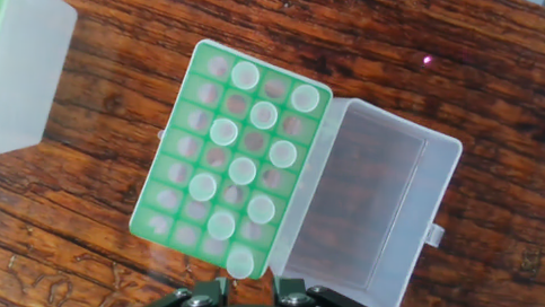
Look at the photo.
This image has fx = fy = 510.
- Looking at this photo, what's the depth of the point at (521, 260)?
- 0.448 metres
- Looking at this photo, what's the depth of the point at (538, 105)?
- 0.438 metres
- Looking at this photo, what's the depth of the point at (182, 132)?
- 0.299 metres
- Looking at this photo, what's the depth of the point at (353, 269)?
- 0.443 metres
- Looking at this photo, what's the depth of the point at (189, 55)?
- 0.426 metres
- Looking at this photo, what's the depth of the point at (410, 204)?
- 0.364 metres
